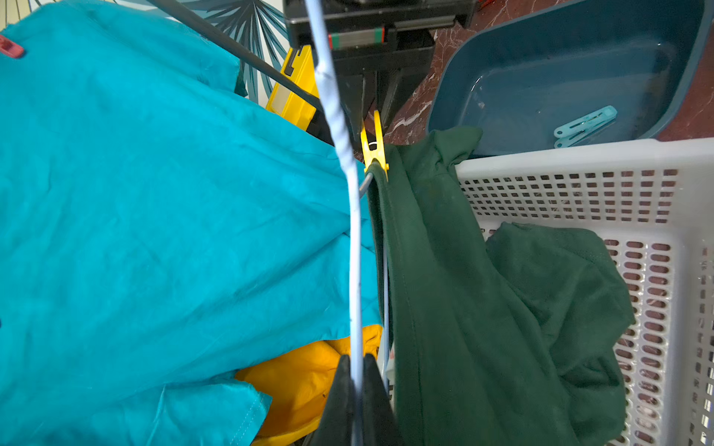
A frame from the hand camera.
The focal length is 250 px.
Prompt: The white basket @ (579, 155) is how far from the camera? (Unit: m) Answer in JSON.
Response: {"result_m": 0.203}

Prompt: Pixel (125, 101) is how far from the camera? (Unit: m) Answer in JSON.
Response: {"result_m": 0.270}

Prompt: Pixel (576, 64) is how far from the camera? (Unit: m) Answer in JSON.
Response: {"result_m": 0.307}

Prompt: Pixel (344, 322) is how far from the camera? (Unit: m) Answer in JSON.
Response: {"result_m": 0.413}

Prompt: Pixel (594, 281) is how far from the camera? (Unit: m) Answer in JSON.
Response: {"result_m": 0.234}

